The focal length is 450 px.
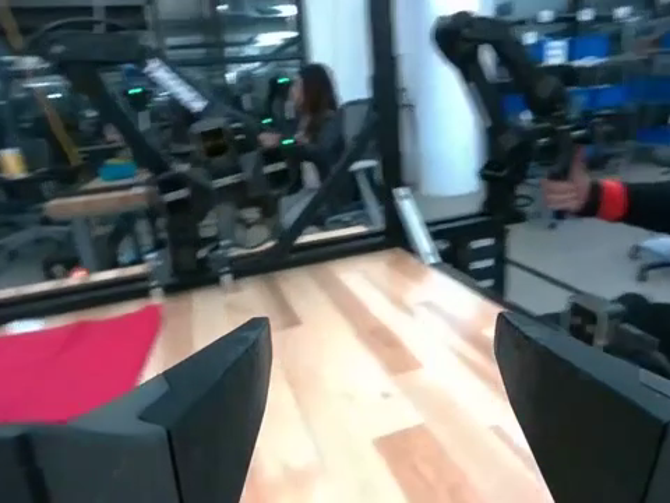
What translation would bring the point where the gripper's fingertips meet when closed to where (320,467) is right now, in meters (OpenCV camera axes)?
(-0.022, 0.142, 0.228)

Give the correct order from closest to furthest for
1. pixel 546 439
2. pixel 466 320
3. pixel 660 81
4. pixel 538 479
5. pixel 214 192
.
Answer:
pixel 546 439 → pixel 538 479 → pixel 466 320 → pixel 214 192 → pixel 660 81

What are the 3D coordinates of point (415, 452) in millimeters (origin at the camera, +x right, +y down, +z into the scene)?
(61, 153, 342)

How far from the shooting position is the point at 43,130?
155.47 inches

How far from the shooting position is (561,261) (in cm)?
303.6

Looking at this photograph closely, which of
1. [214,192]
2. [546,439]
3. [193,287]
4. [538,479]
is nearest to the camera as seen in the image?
[546,439]

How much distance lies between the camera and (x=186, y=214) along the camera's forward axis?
2.130 feet

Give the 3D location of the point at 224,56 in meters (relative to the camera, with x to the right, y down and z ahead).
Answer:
(-1.031, -1.810, 4.211)

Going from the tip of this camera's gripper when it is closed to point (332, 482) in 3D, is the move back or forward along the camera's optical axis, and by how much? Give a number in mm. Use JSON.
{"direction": "forward", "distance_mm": 212}

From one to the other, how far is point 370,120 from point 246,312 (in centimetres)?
37.8

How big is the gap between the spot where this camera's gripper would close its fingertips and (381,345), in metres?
0.402

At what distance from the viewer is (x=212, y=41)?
4154 mm

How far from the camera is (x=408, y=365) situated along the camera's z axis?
0.458 metres

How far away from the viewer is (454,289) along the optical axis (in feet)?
2.046

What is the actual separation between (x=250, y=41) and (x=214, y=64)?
15.92 inches

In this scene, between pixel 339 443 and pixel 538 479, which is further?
pixel 339 443

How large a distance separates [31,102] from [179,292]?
163.62 inches

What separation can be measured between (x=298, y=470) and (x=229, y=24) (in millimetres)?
4518

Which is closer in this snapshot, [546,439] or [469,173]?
[546,439]

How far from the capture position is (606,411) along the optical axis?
0.067 meters

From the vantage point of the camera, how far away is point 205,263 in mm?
739

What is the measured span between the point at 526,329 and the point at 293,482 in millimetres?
285

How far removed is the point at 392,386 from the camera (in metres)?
0.426

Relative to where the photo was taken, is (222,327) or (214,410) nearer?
(214,410)

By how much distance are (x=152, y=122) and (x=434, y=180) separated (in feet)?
15.557

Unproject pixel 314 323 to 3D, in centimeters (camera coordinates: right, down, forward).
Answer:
(-2.5, 9.1, 56.9)

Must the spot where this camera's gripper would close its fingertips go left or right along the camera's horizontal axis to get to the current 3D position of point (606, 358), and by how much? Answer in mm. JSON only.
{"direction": "right", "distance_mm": 37}
